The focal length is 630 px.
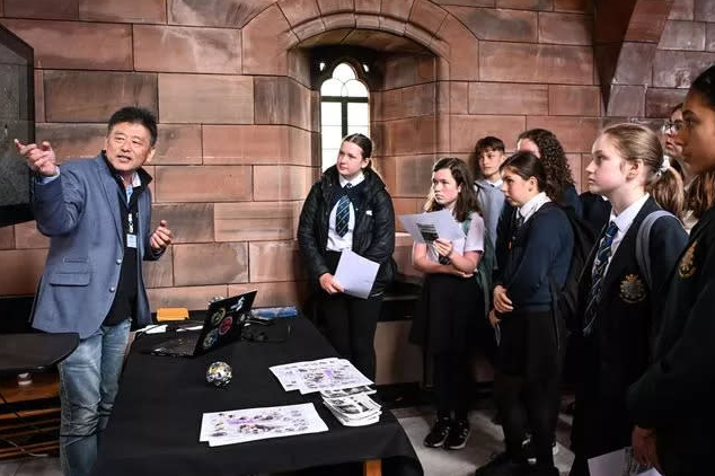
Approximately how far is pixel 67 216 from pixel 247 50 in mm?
1997

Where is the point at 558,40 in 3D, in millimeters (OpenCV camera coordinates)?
(1405, -1381, 4366)

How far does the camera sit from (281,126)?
13.0 ft

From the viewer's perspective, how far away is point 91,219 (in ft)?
7.71

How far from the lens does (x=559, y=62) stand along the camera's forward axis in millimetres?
4370

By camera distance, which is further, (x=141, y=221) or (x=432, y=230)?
(x=432, y=230)

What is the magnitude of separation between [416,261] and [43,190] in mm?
1918

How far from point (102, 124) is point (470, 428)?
9.00 ft

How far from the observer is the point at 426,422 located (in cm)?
369

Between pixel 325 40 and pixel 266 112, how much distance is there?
747mm

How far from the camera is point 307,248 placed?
3.54m

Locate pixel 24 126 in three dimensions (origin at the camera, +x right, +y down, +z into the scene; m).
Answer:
(-1.31, -0.44, 2.53)

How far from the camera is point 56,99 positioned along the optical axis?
3.62 m

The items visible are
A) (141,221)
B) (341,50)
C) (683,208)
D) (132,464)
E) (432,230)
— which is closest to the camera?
(132,464)

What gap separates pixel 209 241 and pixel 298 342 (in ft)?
5.13

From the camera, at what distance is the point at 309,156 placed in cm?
444

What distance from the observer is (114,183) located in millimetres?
2443

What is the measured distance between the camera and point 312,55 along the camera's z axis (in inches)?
176

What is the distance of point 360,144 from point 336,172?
231 mm

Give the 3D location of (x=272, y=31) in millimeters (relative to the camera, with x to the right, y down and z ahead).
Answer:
(-523, -1274, 3897)

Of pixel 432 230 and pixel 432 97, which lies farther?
pixel 432 97

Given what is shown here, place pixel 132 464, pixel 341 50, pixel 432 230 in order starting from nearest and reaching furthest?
pixel 132 464 < pixel 432 230 < pixel 341 50

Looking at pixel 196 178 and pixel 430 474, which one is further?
pixel 196 178
